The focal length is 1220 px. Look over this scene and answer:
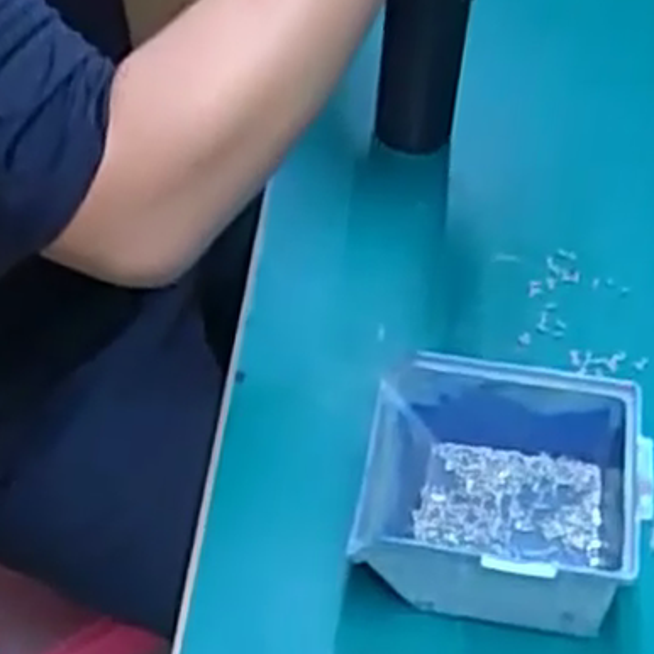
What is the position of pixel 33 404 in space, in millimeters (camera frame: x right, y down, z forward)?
(-187, 49, 780)

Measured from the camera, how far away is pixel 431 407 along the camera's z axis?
2.131 ft

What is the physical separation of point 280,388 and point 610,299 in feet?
0.69

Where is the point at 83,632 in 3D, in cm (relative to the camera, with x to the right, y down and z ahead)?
(-24.1, 30.3, 120.7)

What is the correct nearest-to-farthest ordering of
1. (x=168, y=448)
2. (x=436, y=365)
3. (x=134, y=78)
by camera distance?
(x=134, y=78) → (x=436, y=365) → (x=168, y=448)

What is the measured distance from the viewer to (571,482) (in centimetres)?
64.6

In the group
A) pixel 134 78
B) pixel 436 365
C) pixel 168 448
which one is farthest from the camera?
pixel 168 448

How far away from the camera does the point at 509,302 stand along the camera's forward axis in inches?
29.73

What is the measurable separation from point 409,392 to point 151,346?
0.681 feet

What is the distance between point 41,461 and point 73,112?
31.6 cm

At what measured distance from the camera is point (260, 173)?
1.925 feet

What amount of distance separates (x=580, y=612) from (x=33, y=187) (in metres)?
0.32

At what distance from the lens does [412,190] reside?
0.81 metres

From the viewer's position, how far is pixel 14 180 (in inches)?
21.73

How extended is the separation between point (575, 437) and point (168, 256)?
0.23 metres

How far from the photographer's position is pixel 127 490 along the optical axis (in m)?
0.79

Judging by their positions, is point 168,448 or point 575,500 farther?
point 168,448

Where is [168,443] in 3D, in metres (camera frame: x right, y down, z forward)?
(-0.098, 0.073, 0.760)

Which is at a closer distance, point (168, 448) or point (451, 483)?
point (451, 483)

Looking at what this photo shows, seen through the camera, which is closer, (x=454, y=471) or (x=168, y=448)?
(x=454, y=471)

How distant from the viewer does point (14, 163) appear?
21.37 inches

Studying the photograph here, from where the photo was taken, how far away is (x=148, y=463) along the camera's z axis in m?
0.77

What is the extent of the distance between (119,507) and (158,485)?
0.04m
